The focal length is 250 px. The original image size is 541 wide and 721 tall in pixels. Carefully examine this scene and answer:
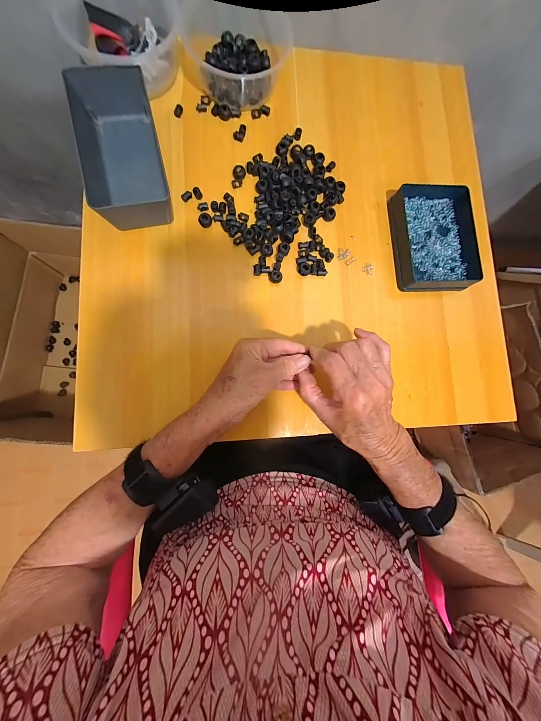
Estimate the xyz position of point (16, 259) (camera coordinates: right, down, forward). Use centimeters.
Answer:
(-65.2, -25.9, 63.9)

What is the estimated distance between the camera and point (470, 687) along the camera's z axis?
0.155 meters

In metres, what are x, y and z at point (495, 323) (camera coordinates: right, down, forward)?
(0.340, -0.057, 0.377)

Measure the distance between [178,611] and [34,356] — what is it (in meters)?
0.815

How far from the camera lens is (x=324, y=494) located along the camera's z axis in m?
0.311

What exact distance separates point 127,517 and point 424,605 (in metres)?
0.279

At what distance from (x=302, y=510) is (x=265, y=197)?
0.413m

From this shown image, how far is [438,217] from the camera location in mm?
380

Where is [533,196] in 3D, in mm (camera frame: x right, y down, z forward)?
(1230, -764, 1162)

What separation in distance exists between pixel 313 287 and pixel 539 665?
39.4cm

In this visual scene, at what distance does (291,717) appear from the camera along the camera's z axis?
14.9 centimetres

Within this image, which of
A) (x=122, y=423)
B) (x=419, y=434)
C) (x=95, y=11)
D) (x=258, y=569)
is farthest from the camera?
(x=419, y=434)

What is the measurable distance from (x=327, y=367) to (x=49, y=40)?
2.139 ft

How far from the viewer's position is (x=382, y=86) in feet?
1.340

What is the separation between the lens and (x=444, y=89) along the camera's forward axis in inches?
16.60

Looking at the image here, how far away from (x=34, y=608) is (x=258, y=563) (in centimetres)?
17.4

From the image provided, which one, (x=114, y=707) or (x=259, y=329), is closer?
(x=114, y=707)

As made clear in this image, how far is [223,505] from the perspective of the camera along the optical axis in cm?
29.9

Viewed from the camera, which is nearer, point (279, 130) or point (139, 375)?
point (139, 375)

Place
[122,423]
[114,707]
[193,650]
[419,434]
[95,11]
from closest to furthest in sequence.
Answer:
[114,707] → [193,650] → [122,423] → [95,11] → [419,434]

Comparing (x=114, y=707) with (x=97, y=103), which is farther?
(x=97, y=103)

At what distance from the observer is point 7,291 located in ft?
2.028

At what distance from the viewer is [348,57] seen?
1.347ft
